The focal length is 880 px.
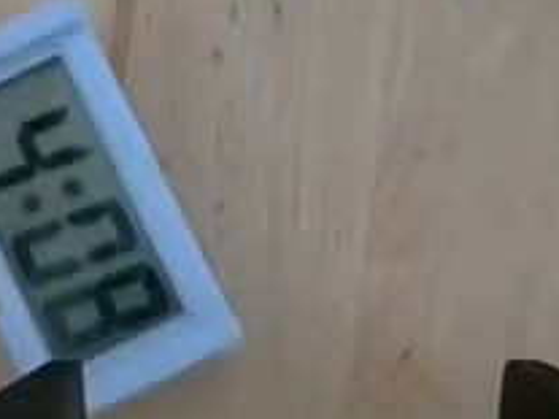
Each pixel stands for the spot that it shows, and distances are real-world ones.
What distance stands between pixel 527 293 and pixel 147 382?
2.71 inches

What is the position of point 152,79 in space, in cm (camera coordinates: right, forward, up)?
(-2.3, 15.5, 2.3)

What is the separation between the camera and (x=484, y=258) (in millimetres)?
157

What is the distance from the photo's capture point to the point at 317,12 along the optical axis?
159 mm

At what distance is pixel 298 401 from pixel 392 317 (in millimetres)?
22

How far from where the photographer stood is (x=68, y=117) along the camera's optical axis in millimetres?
138

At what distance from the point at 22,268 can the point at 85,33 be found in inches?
1.54

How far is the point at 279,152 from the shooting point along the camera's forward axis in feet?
0.510

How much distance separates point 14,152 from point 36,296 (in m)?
0.023

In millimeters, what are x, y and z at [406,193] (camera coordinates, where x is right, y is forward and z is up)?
(22, 157, 3)

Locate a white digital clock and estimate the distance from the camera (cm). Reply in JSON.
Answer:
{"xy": [63, 201], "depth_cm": 13.7}

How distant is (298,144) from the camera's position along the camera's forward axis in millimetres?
156

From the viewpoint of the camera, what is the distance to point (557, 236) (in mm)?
159

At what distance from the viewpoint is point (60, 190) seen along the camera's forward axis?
0.137 m

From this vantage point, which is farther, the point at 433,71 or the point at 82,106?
the point at 433,71

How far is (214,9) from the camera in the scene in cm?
15.7
